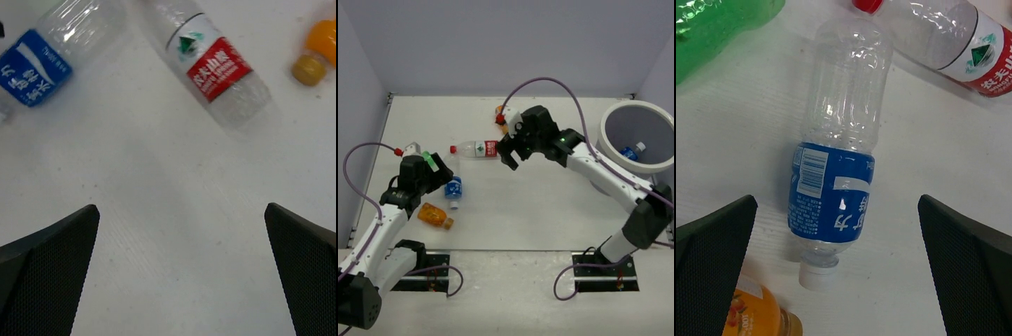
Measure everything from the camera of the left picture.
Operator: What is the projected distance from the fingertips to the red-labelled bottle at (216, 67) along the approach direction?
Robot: 19.8 cm forward.
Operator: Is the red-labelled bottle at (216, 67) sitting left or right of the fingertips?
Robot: Easy: right.
